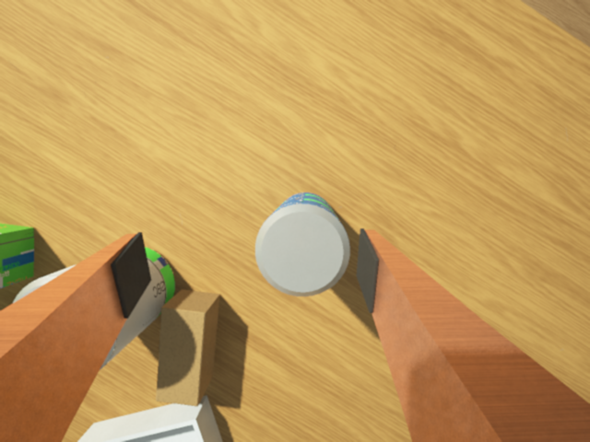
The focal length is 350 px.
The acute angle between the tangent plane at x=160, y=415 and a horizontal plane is 90 degrees.
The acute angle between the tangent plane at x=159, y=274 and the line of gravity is 0 degrees.
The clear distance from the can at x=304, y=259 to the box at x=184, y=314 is 0.082 m.
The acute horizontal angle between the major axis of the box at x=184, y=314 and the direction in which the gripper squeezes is 83 degrees.
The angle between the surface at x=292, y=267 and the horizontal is 0 degrees.
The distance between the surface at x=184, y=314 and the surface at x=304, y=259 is 0.149 m.
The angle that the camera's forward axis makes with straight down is 8 degrees.
